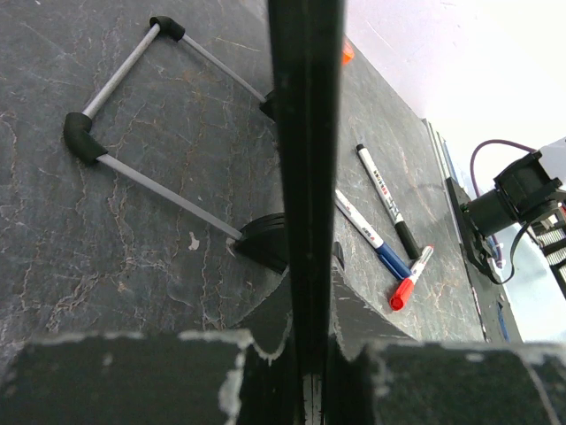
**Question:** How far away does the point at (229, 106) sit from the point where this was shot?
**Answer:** approximately 29.7cm

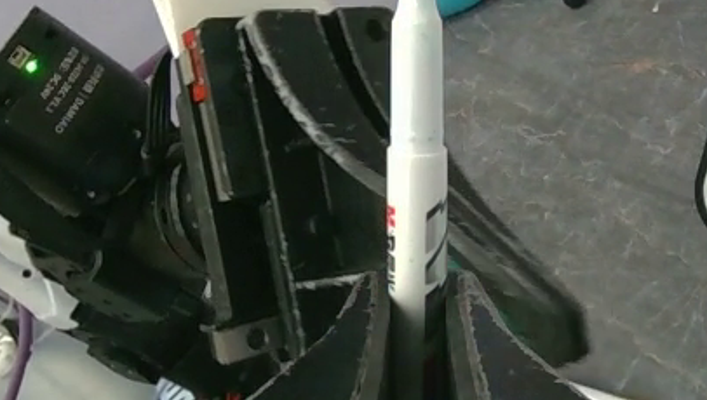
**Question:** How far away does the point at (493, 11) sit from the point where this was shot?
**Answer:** approximately 67.0cm

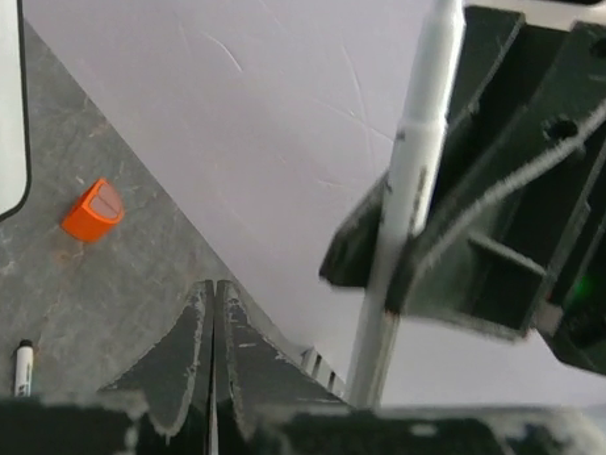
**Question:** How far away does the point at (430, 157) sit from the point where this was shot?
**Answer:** approximately 12.5cm

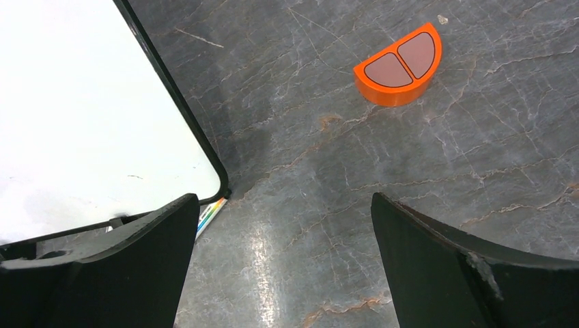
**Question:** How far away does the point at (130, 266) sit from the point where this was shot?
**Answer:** approximately 8.4cm

